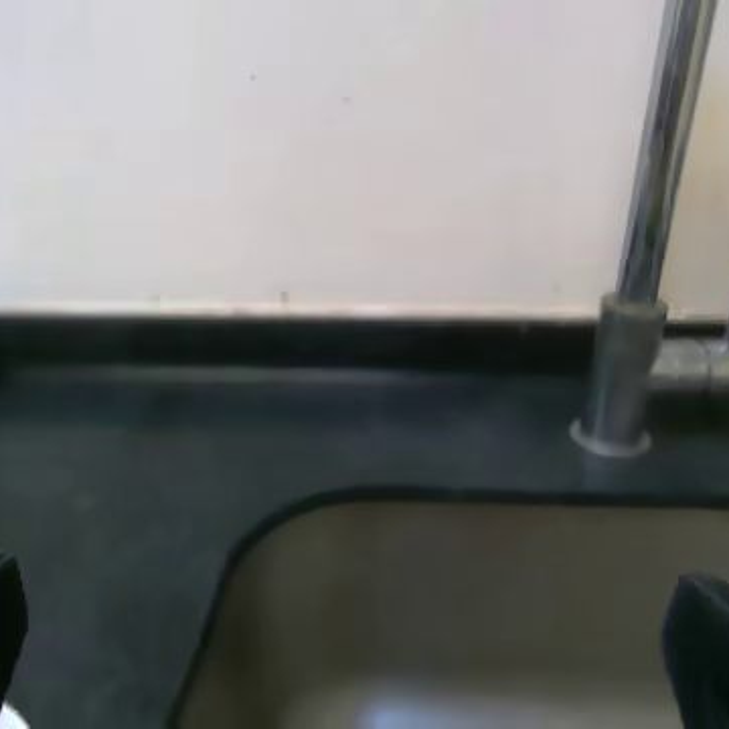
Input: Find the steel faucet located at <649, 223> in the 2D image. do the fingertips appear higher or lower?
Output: Lower.
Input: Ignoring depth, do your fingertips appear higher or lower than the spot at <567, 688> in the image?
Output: Higher.
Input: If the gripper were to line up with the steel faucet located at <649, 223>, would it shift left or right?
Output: Right.
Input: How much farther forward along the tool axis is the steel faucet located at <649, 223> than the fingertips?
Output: 28.0 centimetres.
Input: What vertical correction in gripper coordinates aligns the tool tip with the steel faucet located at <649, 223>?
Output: Down 2.5 centimetres.
